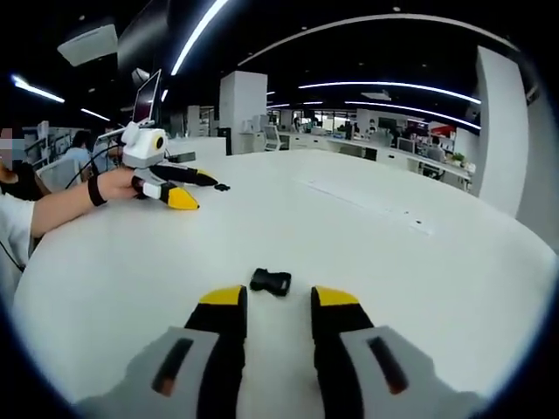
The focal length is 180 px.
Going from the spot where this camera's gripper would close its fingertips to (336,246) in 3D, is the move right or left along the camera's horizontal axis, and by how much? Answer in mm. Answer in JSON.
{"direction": "right", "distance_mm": 51}

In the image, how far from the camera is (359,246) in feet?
0.617

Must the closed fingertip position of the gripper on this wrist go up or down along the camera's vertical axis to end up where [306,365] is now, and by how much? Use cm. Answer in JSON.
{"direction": "down", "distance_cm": 3.9}

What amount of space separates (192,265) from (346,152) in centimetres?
309.2

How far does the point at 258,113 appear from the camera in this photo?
460.0 cm

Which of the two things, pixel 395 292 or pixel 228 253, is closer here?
pixel 395 292

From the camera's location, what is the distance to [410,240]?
7.61 inches

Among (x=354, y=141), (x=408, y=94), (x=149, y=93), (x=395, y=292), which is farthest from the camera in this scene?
(x=408, y=94)

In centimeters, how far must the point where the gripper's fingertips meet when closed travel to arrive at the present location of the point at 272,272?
2.4

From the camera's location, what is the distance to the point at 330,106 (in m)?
4.862

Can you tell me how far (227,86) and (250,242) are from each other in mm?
5527

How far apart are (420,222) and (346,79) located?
533.2cm

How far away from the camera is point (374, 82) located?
11.490 feet

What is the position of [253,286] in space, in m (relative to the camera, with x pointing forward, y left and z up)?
(0.135, 0.020, -0.061)

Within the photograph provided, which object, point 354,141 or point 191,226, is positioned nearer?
point 191,226

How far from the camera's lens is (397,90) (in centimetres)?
347.0

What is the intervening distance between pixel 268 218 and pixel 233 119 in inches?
192.40

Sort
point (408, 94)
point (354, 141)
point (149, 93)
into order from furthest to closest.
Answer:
1. point (408, 94)
2. point (354, 141)
3. point (149, 93)

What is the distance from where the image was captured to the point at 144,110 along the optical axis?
0.589 meters

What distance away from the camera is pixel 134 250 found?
16.7cm

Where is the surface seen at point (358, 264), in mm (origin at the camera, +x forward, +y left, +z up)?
(161, -77, -55)

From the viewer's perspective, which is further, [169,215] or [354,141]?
[354,141]

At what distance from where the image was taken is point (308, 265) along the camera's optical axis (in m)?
0.164

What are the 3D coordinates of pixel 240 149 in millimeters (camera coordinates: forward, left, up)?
(4728, 1034, 1593)

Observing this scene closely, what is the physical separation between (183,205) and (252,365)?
24.1 cm

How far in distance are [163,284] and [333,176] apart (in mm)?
433

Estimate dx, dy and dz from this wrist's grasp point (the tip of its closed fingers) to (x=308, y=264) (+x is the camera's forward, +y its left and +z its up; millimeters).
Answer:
(38, -16, 4)
